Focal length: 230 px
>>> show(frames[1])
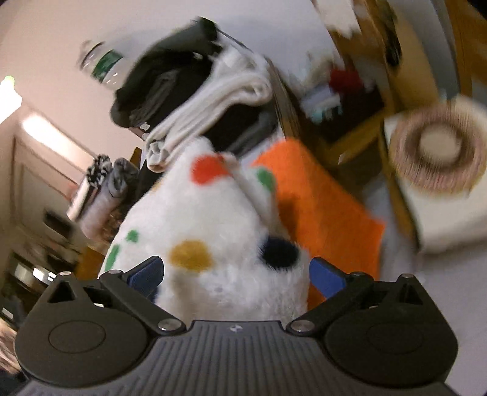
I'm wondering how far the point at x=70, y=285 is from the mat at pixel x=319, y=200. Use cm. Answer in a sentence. The mat at pixel x=319, y=200 and the point at x=70, y=285 are 32.3cm apart.
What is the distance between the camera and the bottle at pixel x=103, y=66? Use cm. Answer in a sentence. In camera coordinates, the bottle at pixel x=103, y=66 has a depth of 76.1cm.
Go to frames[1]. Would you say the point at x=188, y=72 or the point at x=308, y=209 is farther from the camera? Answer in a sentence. Given the point at x=188, y=72 and the point at x=308, y=209, the farther one from the lens is the point at x=188, y=72.
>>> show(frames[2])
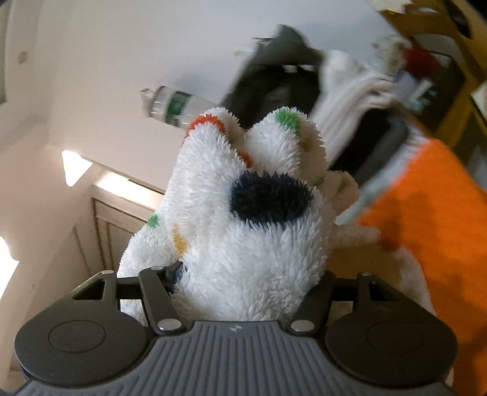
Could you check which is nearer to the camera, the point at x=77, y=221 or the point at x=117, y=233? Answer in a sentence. In the comparison between the point at x=77, y=221 and the point at x=117, y=233, the closer to the camera is the point at x=77, y=221.
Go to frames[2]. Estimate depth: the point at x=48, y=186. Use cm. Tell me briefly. The point at x=48, y=186 lies at roughly 184.8cm from the camera.
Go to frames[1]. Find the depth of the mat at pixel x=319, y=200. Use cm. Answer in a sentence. Judging by eye, the mat at pixel x=319, y=200 is 32.5cm from the camera.
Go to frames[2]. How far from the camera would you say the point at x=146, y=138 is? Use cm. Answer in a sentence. Judging by eye, the point at x=146, y=138 is 123.4cm from the camera.
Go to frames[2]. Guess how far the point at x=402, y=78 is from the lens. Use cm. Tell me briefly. The depth at the point at x=402, y=78 is 60.4cm.
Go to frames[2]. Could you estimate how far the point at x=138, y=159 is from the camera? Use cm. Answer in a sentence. The point at x=138, y=159 has a depth from the camera of 135.3cm.
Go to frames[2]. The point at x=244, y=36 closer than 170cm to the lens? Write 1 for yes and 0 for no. 1
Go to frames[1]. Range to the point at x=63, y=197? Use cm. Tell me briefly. The point at x=63, y=197 sits 286.1cm from the camera.
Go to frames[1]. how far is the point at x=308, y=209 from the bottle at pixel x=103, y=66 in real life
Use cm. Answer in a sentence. In the real scene, the bottle at pixel x=103, y=66 and the point at x=308, y=209 are separated by 107.2cm, point to point.
